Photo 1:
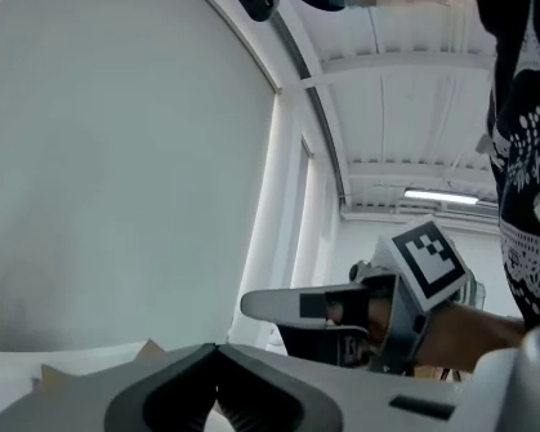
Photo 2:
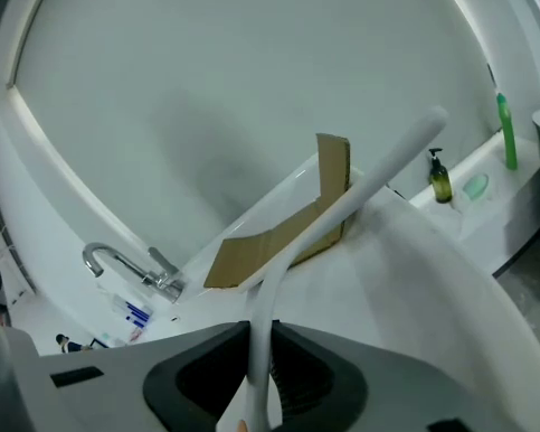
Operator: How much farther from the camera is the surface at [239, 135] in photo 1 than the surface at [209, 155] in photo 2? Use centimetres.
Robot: 64.9 centimeters
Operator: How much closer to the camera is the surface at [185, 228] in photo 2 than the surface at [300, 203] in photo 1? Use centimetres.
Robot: 160.6 centimeters
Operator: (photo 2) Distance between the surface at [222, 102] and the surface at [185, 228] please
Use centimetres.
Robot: 44.8 centimeters
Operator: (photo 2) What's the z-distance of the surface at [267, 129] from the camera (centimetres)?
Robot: 44.3 centimeters
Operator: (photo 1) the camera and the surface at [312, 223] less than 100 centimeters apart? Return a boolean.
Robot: false
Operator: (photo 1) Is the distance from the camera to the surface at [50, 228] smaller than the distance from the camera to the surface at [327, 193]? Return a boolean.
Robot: true
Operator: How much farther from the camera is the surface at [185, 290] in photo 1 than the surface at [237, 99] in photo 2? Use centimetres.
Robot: 36.3 centimeters
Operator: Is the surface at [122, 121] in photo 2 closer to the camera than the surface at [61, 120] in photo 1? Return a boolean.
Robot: false
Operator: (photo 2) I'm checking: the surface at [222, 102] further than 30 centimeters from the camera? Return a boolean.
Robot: true
